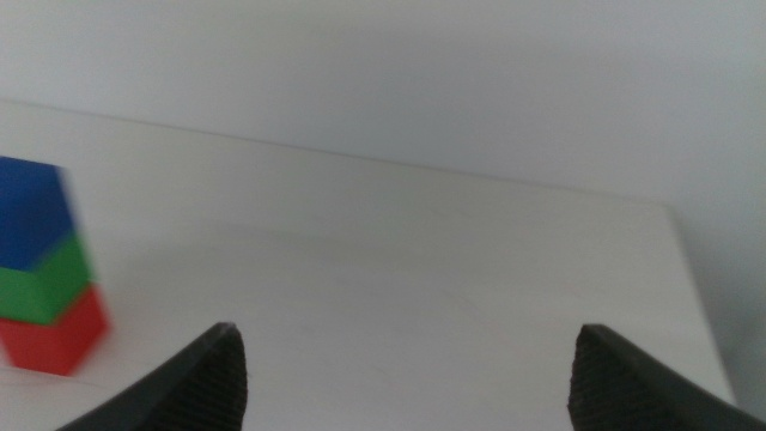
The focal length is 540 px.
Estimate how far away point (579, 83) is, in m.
0.582
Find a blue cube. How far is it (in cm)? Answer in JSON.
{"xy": [36, 216], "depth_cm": 33.3}
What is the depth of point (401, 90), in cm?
63.0
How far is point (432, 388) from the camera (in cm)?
40.6
